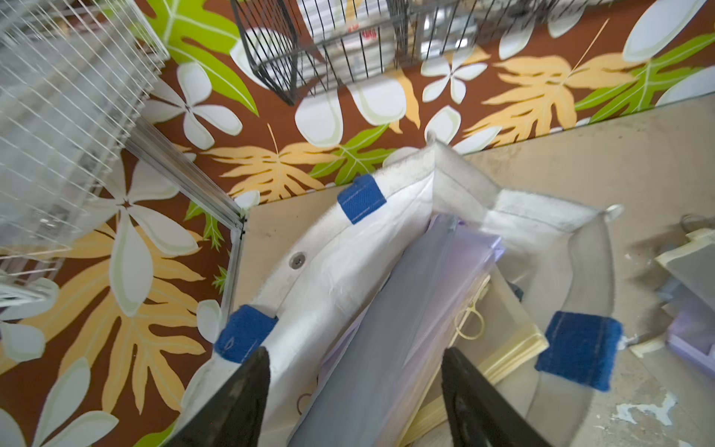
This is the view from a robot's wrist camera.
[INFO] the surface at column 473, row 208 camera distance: 21 cm
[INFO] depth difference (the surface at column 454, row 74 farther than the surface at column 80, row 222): 21 cm
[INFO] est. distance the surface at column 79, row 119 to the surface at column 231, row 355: 20 cm
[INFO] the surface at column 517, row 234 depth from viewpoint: 21 cm
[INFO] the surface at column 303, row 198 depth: 55 cm
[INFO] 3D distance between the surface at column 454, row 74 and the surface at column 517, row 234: 28 cm
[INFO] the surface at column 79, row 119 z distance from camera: 19 cm
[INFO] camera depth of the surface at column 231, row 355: 18 cm
